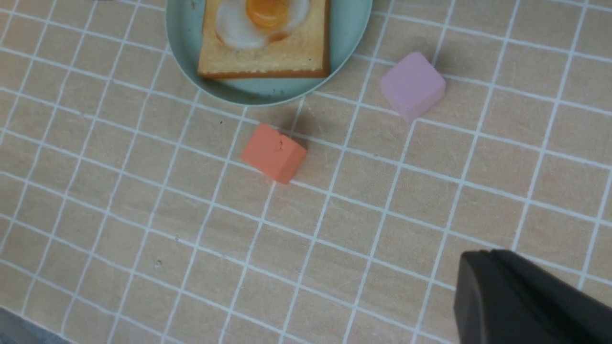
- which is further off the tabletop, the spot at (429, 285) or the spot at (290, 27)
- the spot at (290, 27)
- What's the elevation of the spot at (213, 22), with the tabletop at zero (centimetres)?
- 2.1 centimetres
